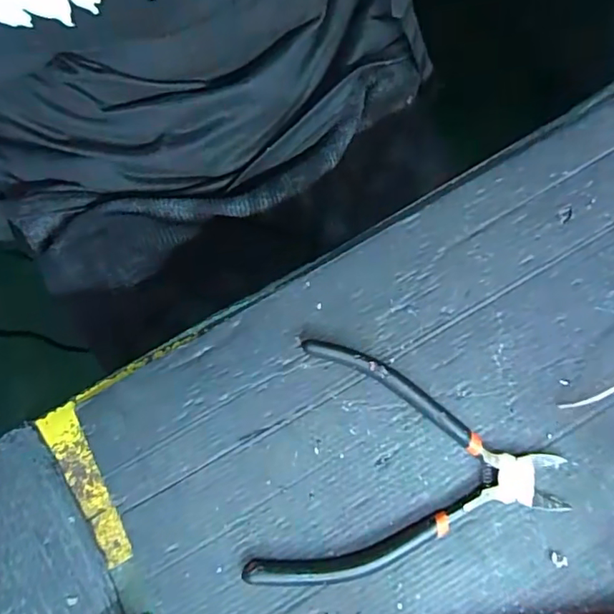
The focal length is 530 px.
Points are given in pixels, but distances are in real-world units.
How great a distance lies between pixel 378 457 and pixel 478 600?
8.3 centimetres

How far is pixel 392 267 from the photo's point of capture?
0.304 metres

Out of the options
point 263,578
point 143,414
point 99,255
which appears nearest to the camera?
point 263,578

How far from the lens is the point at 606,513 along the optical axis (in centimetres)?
27.1

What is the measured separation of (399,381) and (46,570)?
20.9 centimetres

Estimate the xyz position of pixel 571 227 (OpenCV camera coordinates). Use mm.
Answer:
(154, -46, 307)

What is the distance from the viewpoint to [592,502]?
0.897ft

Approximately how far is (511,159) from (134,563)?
1.015ft

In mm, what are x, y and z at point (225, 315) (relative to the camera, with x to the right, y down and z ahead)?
(-47, 5, 302)

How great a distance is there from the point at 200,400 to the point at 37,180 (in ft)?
0.756

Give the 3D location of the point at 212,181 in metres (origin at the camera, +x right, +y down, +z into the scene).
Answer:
(-0.070, -0.093, 0.390)

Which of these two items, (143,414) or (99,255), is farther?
(99,255)

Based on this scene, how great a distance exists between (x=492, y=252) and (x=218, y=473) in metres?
0.196

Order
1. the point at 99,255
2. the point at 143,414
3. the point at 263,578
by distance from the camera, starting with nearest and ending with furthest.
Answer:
the point at 263,578 < the point at 143,414 < the point at 99,255

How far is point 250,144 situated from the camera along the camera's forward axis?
1.273ft

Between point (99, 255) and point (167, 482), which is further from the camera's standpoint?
point (99, 255)

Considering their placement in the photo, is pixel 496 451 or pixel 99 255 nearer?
pixel 496 451

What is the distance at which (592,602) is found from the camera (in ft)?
0.855

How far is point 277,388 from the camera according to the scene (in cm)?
29.0

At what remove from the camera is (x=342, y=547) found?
10.71 inches

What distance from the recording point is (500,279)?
30.1 centimetres

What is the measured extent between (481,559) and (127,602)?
0.182 meters

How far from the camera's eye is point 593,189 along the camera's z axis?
0.308 meters
